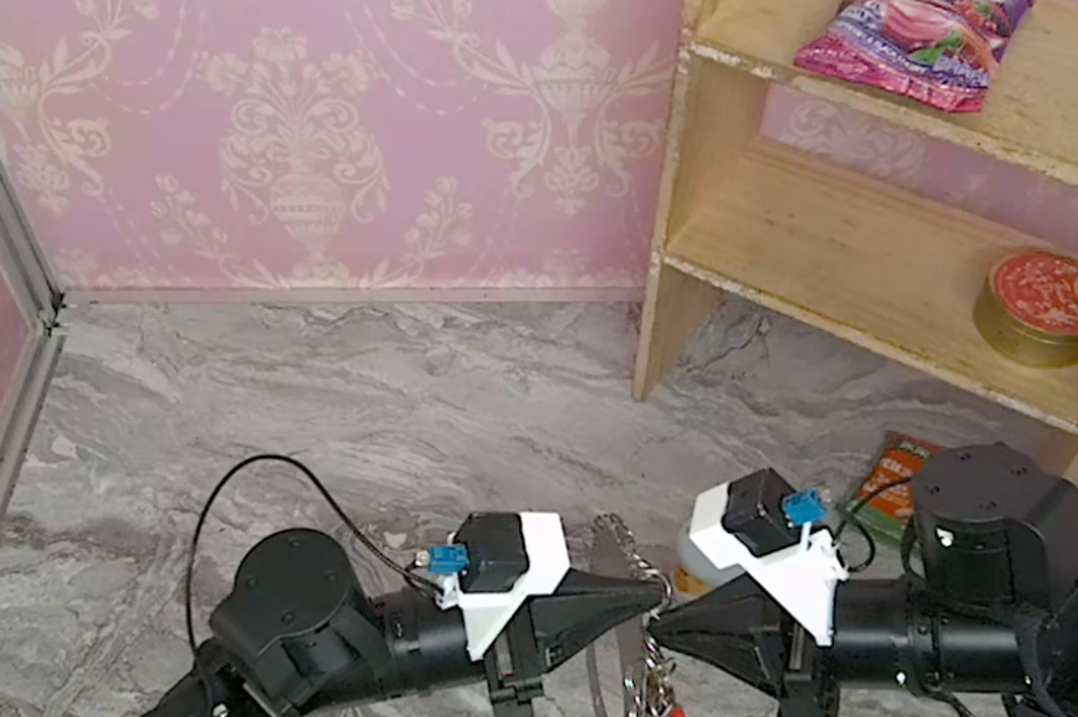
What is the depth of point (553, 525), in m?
0.52
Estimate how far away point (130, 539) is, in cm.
103.5
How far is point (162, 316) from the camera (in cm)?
122.0
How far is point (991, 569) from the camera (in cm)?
48.5
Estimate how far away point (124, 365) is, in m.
1.18
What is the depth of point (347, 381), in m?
1.16
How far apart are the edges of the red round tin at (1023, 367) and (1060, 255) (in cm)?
10.3
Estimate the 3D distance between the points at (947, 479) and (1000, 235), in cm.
57.6
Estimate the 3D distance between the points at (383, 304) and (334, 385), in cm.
13.1
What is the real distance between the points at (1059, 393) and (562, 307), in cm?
53.6
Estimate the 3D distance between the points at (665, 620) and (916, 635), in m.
0.14
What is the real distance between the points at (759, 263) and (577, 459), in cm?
26.8
